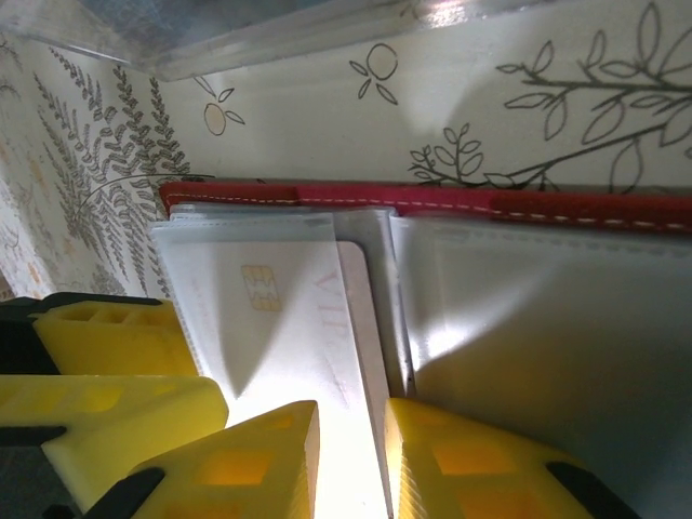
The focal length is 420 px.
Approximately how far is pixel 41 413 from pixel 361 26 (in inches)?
4.14

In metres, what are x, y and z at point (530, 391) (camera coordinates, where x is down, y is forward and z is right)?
(0.023, 0.071, 0.031)

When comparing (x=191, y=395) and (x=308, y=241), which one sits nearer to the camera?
(x=308, y=241)

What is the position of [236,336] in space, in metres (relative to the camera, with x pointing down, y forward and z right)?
(0.020, 0.111, -0.030)

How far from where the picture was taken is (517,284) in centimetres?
6.6

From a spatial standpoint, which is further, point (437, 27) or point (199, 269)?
point (199, 269)

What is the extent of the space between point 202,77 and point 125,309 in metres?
0.09

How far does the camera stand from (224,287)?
4.11 inches

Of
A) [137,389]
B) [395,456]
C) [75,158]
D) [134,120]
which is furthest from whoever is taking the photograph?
[75,158]

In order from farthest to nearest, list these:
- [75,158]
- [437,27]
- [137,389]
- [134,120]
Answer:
[75,158]
[134,120]
[137,389]
[437,27]

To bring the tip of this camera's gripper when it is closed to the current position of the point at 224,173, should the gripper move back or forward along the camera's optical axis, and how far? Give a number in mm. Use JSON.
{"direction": "forward", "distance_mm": 17}

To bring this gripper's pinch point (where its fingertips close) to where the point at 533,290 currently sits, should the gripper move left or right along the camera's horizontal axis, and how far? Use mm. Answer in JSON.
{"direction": "right", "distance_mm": 27}

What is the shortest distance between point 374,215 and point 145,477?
55 mm

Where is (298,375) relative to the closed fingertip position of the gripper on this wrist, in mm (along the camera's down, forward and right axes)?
(-7, 11, -14)

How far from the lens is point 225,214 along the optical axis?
0.10 m

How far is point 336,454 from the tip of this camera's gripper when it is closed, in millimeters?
25

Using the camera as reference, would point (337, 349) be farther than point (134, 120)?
No

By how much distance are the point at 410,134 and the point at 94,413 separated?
0.09m

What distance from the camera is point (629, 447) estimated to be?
0.215 ft

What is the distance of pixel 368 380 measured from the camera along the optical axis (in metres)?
0.09

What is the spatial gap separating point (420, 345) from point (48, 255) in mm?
304

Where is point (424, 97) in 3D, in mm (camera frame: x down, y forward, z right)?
(-25, 66, 12)

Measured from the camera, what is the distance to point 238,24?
8.6cm

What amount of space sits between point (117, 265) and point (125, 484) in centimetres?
16.2

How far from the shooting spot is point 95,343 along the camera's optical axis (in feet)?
0.44

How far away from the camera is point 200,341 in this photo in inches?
4.72

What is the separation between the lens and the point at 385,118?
2.86 inches
